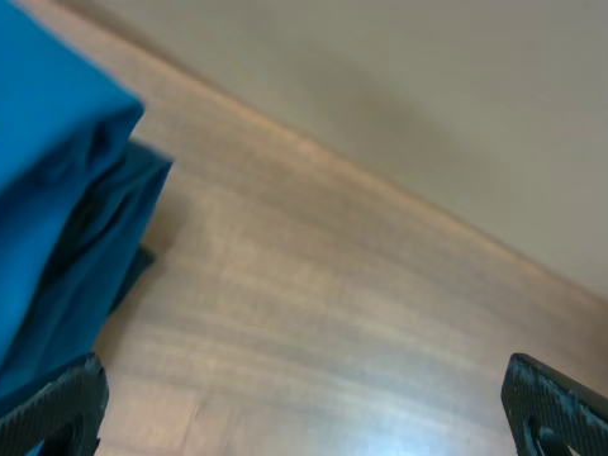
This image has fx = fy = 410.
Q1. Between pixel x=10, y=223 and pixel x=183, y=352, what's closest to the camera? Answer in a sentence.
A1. From the camera's viewpoint, the closer of pixel x=10, y=223 and pixel x=183, y=352 is pixel x=10, y=223.

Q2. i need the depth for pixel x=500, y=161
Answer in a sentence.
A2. The range from the camera to pixel x=500, y=161 is 0.401 meters.

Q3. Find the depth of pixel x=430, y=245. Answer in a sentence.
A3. The depth of pixel x=430, y=245 is 0.497 meters.

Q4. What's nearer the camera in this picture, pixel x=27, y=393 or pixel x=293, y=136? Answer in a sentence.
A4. Of pixel x=27, y=393 and pixel x=293, y=136, the lower depth value goes to pixel x=27, y=393.

